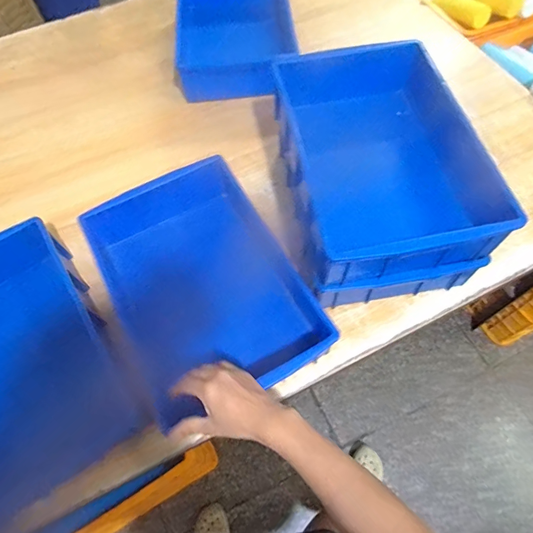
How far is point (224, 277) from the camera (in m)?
0.612
